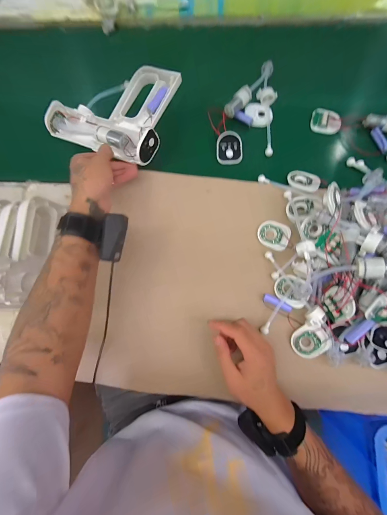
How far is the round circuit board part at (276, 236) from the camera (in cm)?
43.4
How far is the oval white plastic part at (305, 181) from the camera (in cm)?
44.6
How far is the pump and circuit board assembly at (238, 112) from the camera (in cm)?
47.5
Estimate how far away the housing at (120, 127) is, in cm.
44.2
